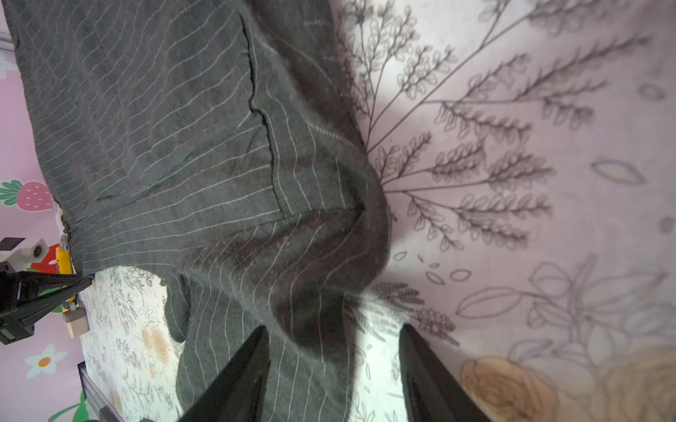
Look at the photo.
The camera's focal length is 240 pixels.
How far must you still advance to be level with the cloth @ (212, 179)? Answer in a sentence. For the fingertips to be even with the cloth @ (212, 179), the arm must advance 0.078 m.
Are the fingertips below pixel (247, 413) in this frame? No.
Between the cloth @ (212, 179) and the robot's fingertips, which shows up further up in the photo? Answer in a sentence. The cloth @ (212, 179) is further up in the photo.
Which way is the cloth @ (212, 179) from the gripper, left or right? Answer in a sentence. From the hand's current position, the cloth @ (212, 179) is to the left.
